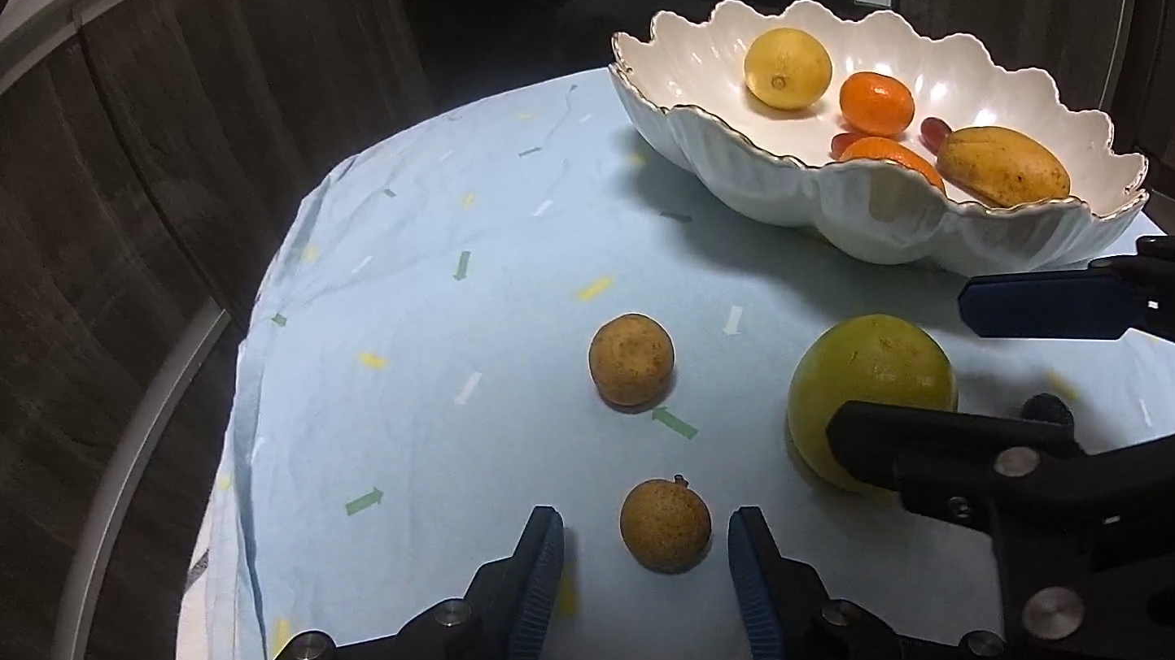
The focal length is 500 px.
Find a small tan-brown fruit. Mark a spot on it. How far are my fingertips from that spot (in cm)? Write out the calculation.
Where the fingertips would meet: pixel (643, 524), depth ≈ 13.1 cm
Small tan-brown fruit: pixel (661, 516), depth ≈ 11.4 cm
Forward = object depth - fingertip depth = 11.4 - 13.1 = -1.7 cm
Right of the fingertips ≈ 0.4 cm
Down from the fingertips ≈ -0.6 cm
Distance = √(forward² + right² + down²) = √((-1.7)² + 0.4² + (-0.6)²) = 1.8 cm
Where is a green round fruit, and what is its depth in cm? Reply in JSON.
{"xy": [879, 358], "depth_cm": 10.8}
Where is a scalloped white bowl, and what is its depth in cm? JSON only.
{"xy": [766, 160], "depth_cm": 13.8}
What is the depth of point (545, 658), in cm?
10.9
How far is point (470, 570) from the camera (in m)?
0.124
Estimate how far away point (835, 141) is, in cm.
22.1
